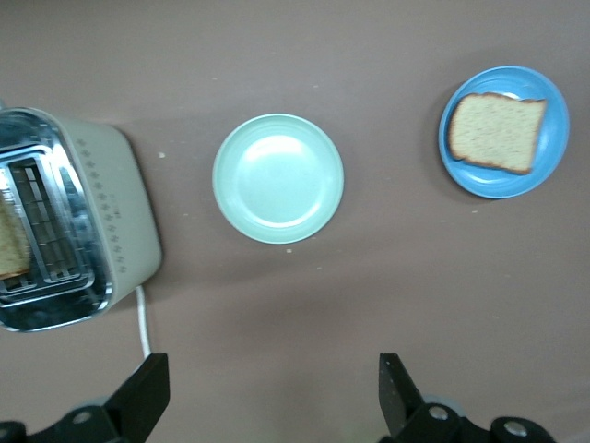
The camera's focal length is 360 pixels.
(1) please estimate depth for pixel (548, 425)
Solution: Pixel (548, 425) sits about 65 centimetres away.
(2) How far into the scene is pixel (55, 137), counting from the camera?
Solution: It's about 38 centimetres away.
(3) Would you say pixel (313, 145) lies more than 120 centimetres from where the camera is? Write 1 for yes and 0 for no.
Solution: 0
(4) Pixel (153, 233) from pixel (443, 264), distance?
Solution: approx 48 centimetres
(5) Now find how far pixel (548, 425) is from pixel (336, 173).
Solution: It comes to 61 centimetres.
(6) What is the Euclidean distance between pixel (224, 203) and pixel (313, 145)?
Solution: Looks like 17 centimetres.
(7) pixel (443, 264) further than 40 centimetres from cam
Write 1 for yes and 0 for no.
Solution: 1
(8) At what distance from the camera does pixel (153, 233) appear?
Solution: Somewhere near 55 centimetres.
